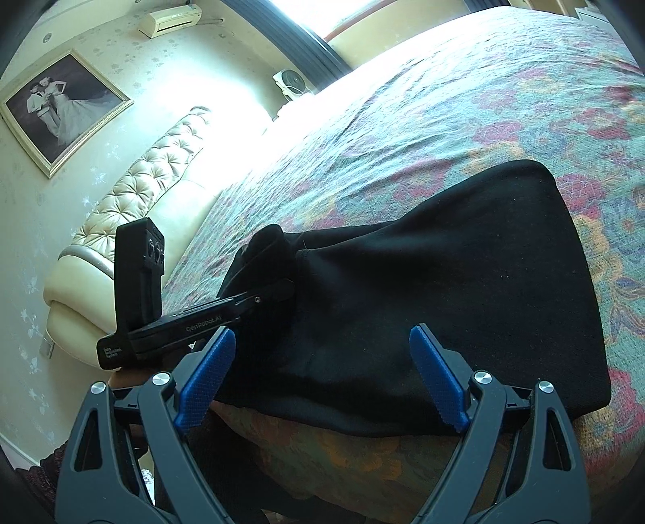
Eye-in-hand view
[request] depth of the padded cream headboard @ (133, 201)
[reply] 40 inches
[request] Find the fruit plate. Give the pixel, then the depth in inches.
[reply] Not in frame
[request] Between pixel (187, 252) and pixel (459, 259), how far is it?
[reply] 46 inches
[request] Is pixel (355, 169) at less than 7.5 inches from the camera?
[reply] No
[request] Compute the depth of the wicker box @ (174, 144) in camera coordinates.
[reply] No wicker box visible
